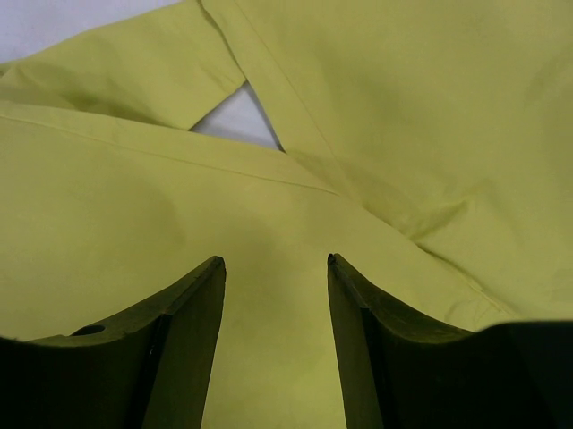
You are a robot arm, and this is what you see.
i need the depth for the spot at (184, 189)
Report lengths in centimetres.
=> ~26.2 cm.
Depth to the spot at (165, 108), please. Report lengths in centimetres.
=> ~26.2 cm.
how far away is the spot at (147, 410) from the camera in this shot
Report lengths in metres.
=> ~0.068 m.
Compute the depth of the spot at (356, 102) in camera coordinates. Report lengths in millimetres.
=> ~240 mm.
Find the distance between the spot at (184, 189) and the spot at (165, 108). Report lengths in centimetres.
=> ~6.2 cm.
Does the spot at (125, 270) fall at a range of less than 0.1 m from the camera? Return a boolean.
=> False
